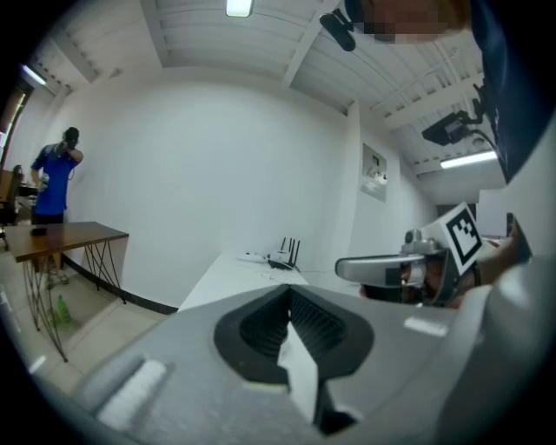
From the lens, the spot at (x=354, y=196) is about 116.0 cm away.
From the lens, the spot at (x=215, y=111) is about 93.5 cm away.
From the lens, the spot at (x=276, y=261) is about 91.7 cm away.
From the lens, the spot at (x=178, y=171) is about 89.1 cm away.
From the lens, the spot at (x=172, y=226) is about 89.7 cm away.
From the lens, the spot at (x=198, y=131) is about 91.3 cm away.
